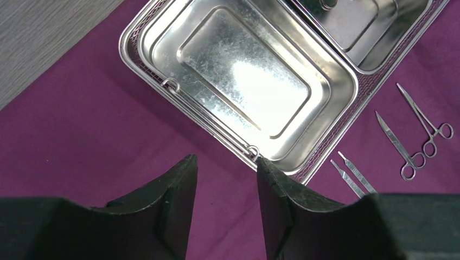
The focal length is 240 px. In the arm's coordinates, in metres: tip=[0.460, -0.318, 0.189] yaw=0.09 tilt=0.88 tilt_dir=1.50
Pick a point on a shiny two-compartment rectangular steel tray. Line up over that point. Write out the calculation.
Shiny two-compartment rectangular steel tray: at (272, 75)
Going straight down, the gripper lands at: (204, 144)
Gap right in the picture ~ 0.092 m
Gap up in the picture ~ 0.092 m
Picture right, in the arm's axes = (cos(yaw), sin(yaw)) = (cos(0.09), sin(0.09)) = (0.996, 0.090)
Picture up, in the arm's axes = (-sin(yaw), cos(yaw)) = (-0.090, 0.996)
Move = gap right * picture right + gap up * picture up = 0.092 * (0.996, 0.090) + 0.092 * (-0.090, 0.996) = (0.083, 0.100) m
Goal = tip + move = (0.460, -0.318) + (0.083, 0.100) = (0.543, -0.218) m
Length of the move = sqrt(0.083**2 + 0.100**2) = 0.130 m
Lined up already (within 0.02 m)? 0.130 >= 0.02, so no
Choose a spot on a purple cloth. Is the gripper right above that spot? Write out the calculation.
Purple cloth: at (95, 135)
Going straight down, the gripper lands at: (204, 144)
Gap right in the picture ~ -0.131 m
Gap up in the picture ~ 0.012 m
Picture right, in the arm's axes = (cos(yaw), sin(yaw)) = (cos(0.09), sin(0.09)) = (0.996, 0.090)
Picture up, in the arm's axes = (-sin(yaw), cos(yaw)) = (-0.090, 0.996)
Move = gap right * picture right + gap up * picture up = -0.131 * (0.996, 0.090) + 0.012 * (-0.090, 0.996) = (-0.132, 0.000) m
Goal = tip + move = (0.460, -0.318) + (-0.132, 0.000) = (0.328, -0.318) m
Length of the move = sqrt((-0.132)**2 + 0.000**2) = 0.132 m
Lined up (within 0.02 m)? 0.132 >= 0.02, so no
